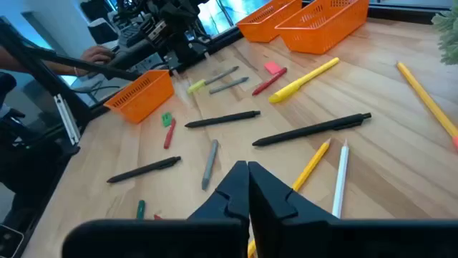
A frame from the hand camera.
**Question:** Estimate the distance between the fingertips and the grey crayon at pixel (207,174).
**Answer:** 20.2 centimetres

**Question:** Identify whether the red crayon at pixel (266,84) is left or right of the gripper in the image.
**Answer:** Right

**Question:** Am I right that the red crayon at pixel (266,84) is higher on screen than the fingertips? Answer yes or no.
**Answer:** Yes

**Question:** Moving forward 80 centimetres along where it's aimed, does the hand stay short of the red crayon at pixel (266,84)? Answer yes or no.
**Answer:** No

